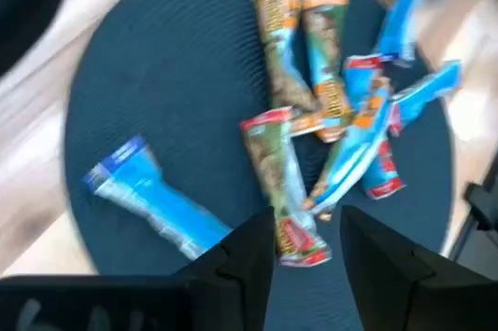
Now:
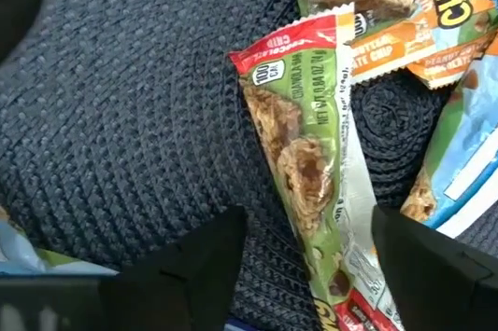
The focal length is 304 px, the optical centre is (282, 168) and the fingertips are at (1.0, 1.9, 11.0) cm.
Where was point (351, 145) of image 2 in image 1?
[291, 159]
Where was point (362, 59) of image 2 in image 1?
[295, 126]
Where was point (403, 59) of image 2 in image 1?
[312, 128]
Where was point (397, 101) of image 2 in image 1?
[311, 144]
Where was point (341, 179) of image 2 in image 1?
[287, 172]
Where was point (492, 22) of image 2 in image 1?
[348, 116]
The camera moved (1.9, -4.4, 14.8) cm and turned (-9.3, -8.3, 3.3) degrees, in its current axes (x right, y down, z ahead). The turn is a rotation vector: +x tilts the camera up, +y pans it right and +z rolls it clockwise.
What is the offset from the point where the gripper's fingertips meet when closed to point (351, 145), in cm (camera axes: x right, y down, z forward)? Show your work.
Same point in image 1: (291, 159)
Lens distortion: small, but the parallax is too slight for a reliable depth
Estimated depth: about 9.4 cm
Right of the camera = (x - centre x) * depth / focal length = (351 - 282) * 9.4 / 304 = 2.1 cm
Down from the camera = (y - centre y) * depth / focal length = (145 - 168) * 9.4 / 304 = -0.7 cm
Offset = (right, down, depth) - fingertips = (2.1, -0.7, 9.4) - (1.0, 1.9, 11.0) = (1.1, -2.6, -1.6) cm
Between the fingers? no
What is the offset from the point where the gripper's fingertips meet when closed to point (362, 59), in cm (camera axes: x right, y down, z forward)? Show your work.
Same point in image 1: (295, 126)
Lens distortion: small
Without the rotation = (295, 126) rotated by (9.3, 8.3, -3.3) degrees = (337, 71)
Disparity in x = 337 - 362 = -25 px
Pixels from centre = 337 - 282 = 55 px
Depth = (focal length * move right - pixels from centre * move ahead) / disparity = (304 * 1.9 - 55 * 14.8) / (-25) = (577.6 - 814) / (-25) = -236.4 / (-25) = 9.5 cm
Right of the camera = (x - centre x) * depth / focal length = (362 - 282) * 9.5 / 304 = 2.5 cm
Down from the camera = (y - centre y) * depth / focal length = (59 - 168) * 9.5 / 304 = -3.4 cm
Offset = (right, down, depth) - fingertips = (2.5, -3.4, 9.5) - (1.0, 1.9, 11.0) = (1.5, -5.3, -1.5) cm
Between the fingers? no
